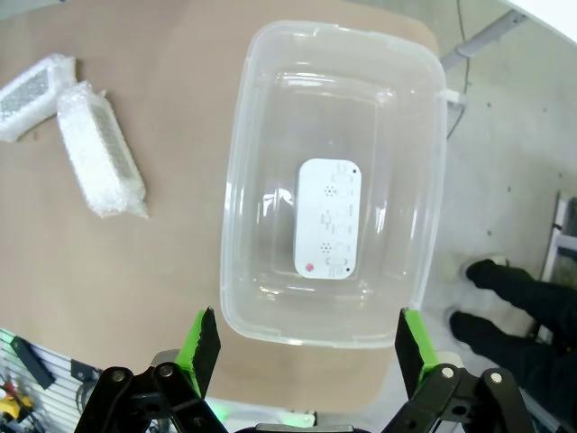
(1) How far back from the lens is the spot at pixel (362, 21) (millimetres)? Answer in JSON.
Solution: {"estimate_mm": 384}
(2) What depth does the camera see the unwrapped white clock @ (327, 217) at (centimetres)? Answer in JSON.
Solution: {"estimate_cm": 36.1}
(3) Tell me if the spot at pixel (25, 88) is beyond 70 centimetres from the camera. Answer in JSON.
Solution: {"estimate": false}
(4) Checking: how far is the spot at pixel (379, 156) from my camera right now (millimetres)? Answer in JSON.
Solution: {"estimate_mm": 405}
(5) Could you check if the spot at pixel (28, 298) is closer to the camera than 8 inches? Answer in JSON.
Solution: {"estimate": false}
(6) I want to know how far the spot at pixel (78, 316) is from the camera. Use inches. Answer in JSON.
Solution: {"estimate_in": 16.7}
